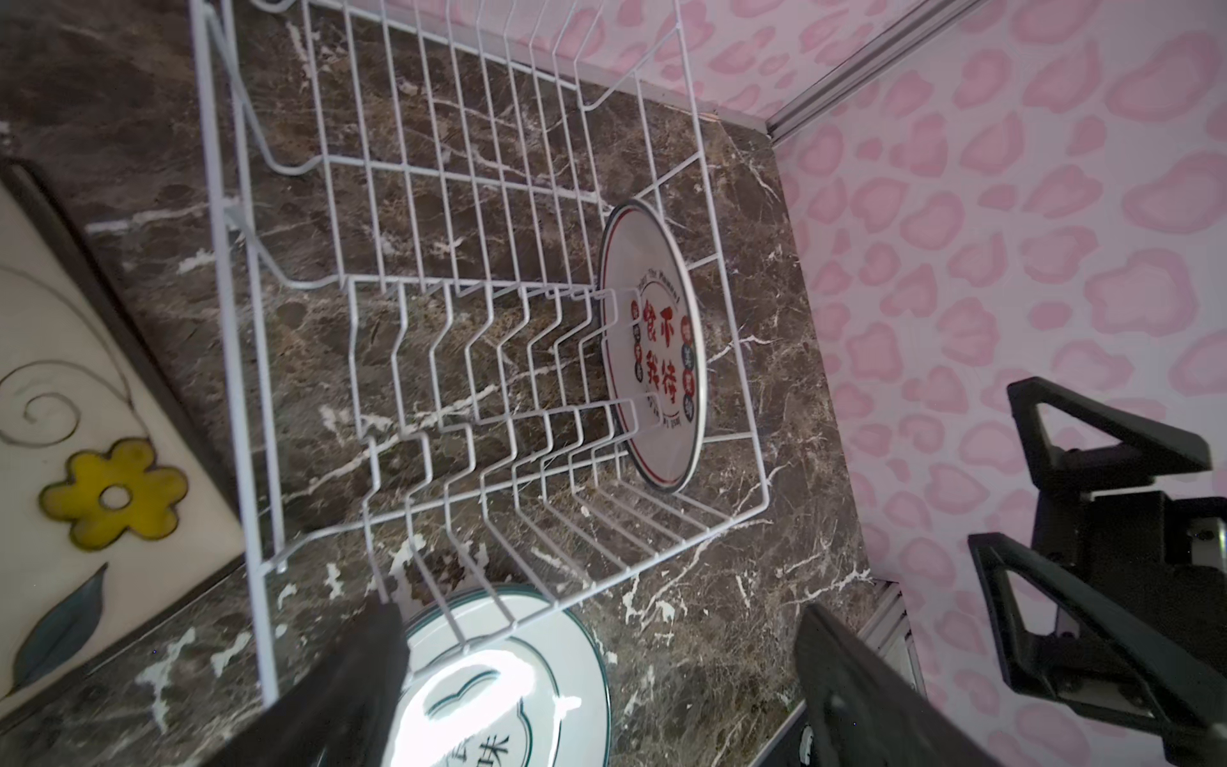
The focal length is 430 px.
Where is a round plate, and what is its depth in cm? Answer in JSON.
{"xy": [654, 344], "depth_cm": 33.4}
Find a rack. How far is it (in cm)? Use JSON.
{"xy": [517, 467], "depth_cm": 35.5}
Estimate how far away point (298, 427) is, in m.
0.275
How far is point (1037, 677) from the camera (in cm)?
19.3
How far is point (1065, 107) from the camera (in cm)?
48.7
